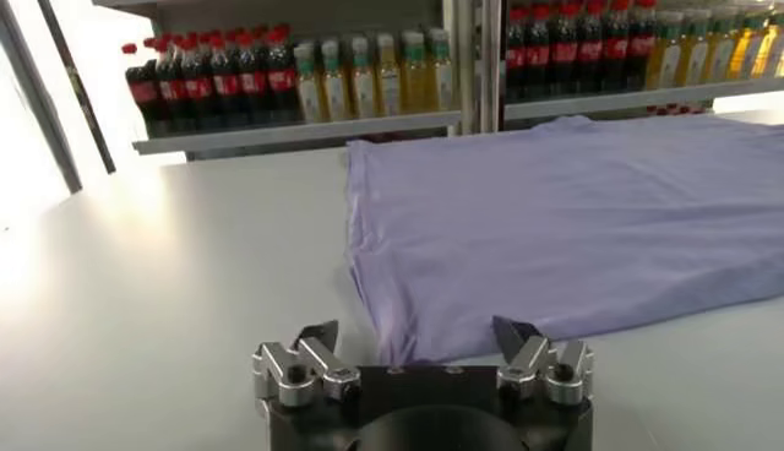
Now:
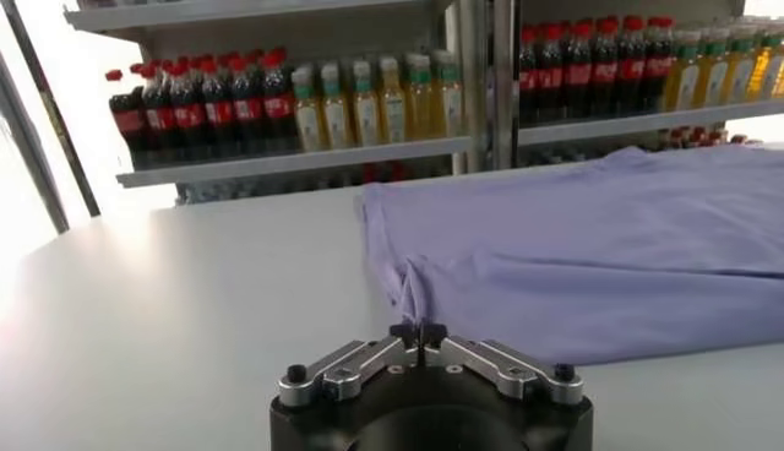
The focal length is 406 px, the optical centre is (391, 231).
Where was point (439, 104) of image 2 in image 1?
[432, 80]
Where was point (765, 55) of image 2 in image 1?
[745, 36]
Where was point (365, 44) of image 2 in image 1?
[365, 22]
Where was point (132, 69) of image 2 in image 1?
[146, 43]
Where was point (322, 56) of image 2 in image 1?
[324, 33]
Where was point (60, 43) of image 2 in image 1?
[81, 17]
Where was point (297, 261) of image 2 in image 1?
[292, 201]
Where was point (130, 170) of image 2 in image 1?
[145, 138]
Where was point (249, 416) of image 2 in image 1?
[252, 292]
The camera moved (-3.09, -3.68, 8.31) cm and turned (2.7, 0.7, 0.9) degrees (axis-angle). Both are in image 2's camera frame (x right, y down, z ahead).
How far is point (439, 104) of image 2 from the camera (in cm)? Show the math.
Match in image 1: (432, 80)
Lens distortion: small
Without the rotation = (432, 80) rotated by (-2.7, -0.7, -0.9) degrees = (424, 101)
Shift in x = 424 - 439 = -15 px
Pixels from centre = 424 - 391 = 33 px
Depth = (focal length * move right - pixels from centre * move ahead) / shift = (406 * (-3.09) - 33 * 8.31) / (-15) = (-1254.54 - 274.23) / (-15) = -1528.77 / (-15) = 101.9 cm
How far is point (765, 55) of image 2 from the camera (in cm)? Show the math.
Match in image 1: (745, 36)
Lens distortion: small
Without the rotation = (745, 36) rotated by (-2.7, -0.7, -0.9) degrees = (726, 56)
Shift in x = 726 - 765 = -39 px
Pixels from centre = 726 - 391 = 335 px
Depth = (focal length * move right - pixels from centre * move ahead) / shift = (406 * (-3.09) - 335 * 8.31) / (-39) = (-1254.54 - 2783.85) / (-39) = -4038.39 / (-39) = 103.5 cm
